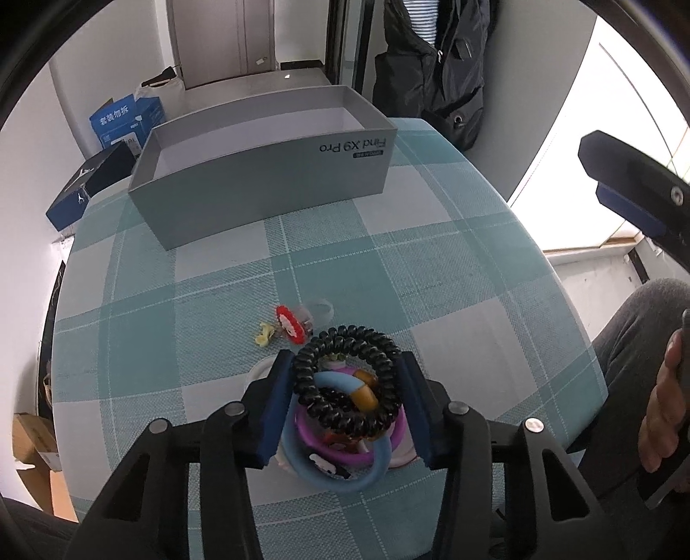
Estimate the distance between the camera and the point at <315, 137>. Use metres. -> 0.139 m
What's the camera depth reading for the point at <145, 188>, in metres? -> 0.116 m
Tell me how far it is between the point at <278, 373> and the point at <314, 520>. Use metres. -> 0.090 m
